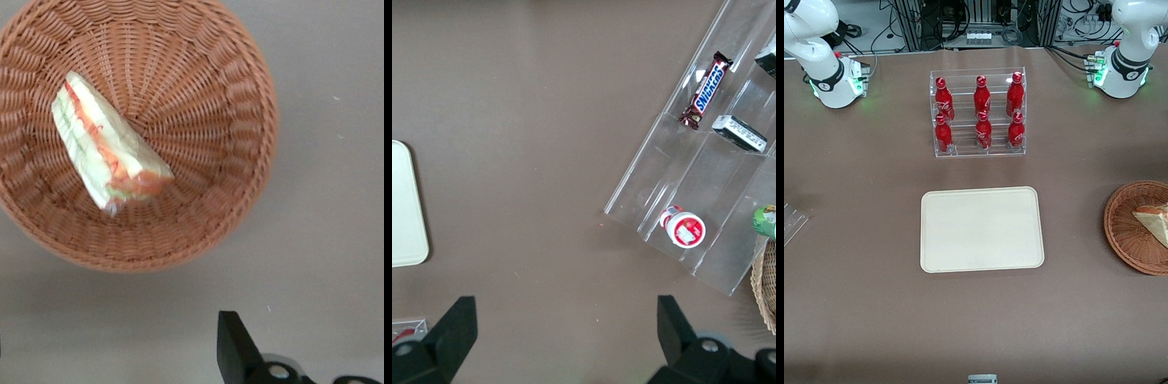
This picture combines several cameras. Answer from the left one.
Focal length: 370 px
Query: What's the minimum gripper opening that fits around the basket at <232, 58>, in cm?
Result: Approximately 28.7 cm
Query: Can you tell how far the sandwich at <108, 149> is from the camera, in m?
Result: Approximately 0.313 m
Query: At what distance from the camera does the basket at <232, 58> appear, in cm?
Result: Approximately 34.8 cm
